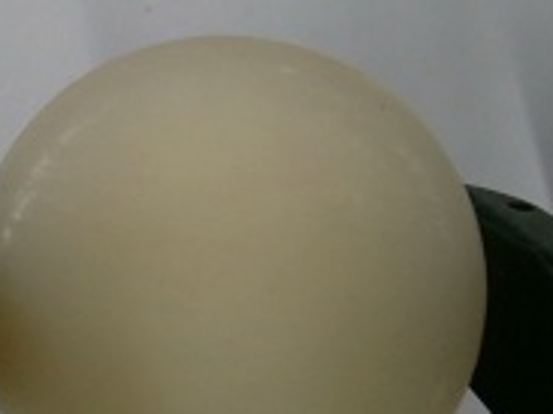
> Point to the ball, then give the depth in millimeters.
(228, 273), 72 mm
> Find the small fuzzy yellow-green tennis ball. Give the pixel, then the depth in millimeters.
no small fuzzy yellow-green tennis ball in view
